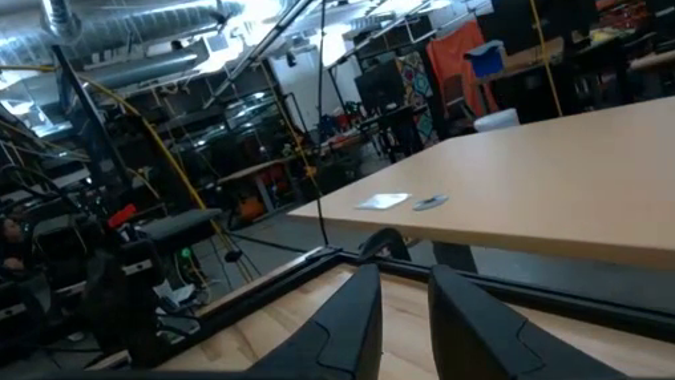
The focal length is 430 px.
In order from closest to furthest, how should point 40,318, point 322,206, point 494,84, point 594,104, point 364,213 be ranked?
point 40,318
point 364,213
point 322,206
point 594,104
point 494,84

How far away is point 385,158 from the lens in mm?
3846

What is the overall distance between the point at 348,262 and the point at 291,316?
0.163 meters

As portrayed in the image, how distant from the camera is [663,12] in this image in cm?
200.6

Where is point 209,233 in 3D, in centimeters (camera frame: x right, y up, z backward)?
(-34.4, -11.8, -118.0)

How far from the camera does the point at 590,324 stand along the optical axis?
37.1cm

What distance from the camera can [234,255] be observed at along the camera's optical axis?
1.368 meters

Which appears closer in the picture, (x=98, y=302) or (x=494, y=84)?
(x=98, y=302)

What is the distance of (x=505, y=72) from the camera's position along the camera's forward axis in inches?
108.71

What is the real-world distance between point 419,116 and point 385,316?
326.2 centimetres

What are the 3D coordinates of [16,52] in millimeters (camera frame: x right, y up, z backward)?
(-2288, 979, -3224)

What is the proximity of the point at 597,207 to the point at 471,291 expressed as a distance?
52.1 centimetres

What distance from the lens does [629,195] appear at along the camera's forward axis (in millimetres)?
509

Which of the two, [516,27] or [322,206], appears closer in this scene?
[322,206]

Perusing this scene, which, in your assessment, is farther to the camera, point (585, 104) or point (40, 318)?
point (585, 104)

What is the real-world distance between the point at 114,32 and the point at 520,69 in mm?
3156

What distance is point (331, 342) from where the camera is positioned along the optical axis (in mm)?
66

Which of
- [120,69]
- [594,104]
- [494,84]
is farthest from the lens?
[120,69]

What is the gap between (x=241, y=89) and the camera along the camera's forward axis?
4.605 meters

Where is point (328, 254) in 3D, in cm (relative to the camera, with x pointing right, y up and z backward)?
(-1.5, -12.0, -79.7)

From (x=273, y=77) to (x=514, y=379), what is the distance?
475.1 centimetres

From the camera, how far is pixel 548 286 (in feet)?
1.412
